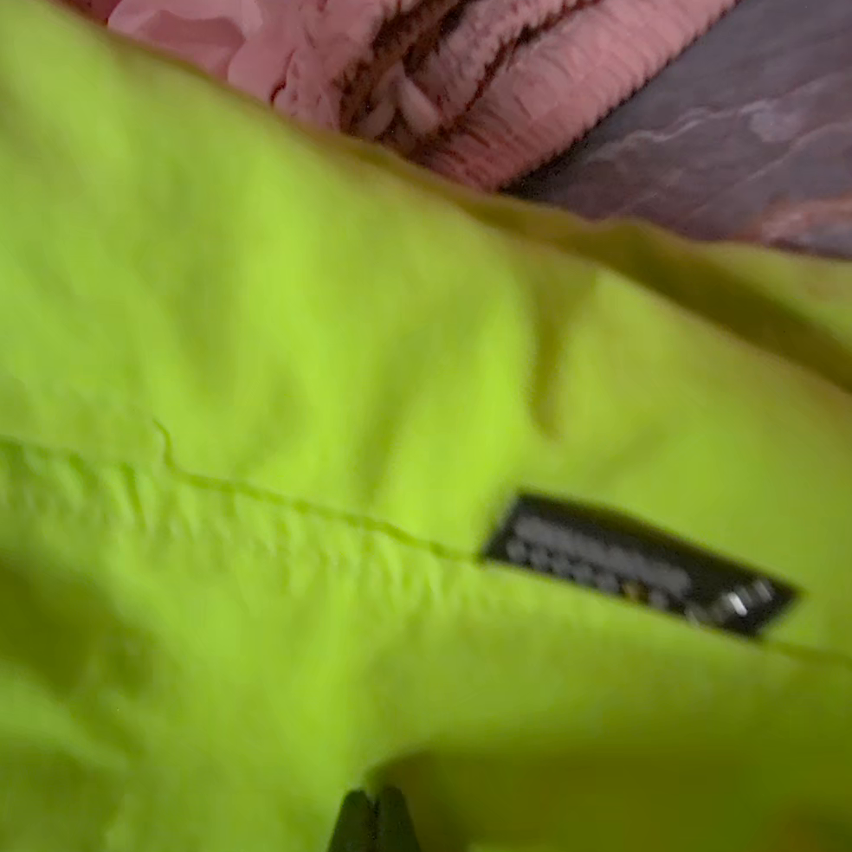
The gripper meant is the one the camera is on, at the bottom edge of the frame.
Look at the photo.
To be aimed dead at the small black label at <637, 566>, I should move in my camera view up.
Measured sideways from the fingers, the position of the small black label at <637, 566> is 1.6 inches right.
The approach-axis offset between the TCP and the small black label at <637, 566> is 0.4 inches.
